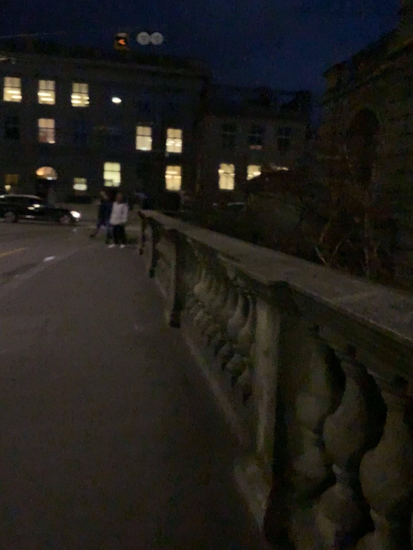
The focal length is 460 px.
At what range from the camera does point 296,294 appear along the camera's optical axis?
5.42ft

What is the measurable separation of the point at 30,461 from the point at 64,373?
120cm

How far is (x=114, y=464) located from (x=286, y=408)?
98cm

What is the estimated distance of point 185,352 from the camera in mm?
4031

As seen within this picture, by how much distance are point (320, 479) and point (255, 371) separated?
47 cm

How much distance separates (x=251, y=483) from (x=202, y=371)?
4.70ft

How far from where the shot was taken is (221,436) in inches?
102

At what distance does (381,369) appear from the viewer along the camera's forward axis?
128 cm

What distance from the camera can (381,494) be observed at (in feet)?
4.26

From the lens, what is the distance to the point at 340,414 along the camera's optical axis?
1.54 m

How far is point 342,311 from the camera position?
126 cm

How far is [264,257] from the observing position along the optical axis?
2084 millimetres

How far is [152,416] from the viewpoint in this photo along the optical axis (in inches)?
110

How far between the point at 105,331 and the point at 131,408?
1772 mm

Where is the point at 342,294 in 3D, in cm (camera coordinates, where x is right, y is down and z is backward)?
(41, 8, -138)

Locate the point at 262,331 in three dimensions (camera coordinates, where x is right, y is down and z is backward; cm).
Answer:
(23, 25, -187)

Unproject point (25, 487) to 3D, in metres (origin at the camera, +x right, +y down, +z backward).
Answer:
(-0.82, 0.99, -2.10)

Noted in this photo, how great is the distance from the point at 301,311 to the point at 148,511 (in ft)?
3.57
